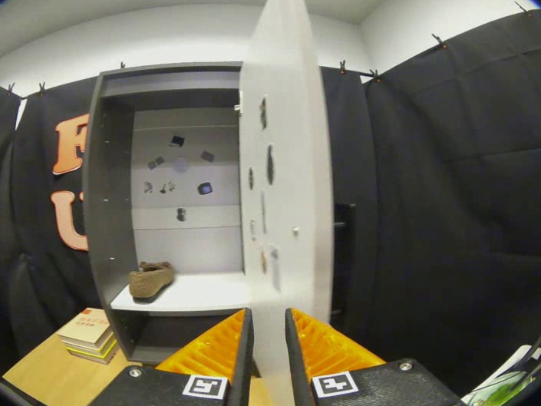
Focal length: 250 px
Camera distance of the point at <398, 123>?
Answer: 107.4 centimeters
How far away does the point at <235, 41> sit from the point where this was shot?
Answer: 137.9 centimeters
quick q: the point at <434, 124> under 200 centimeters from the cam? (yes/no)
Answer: yes
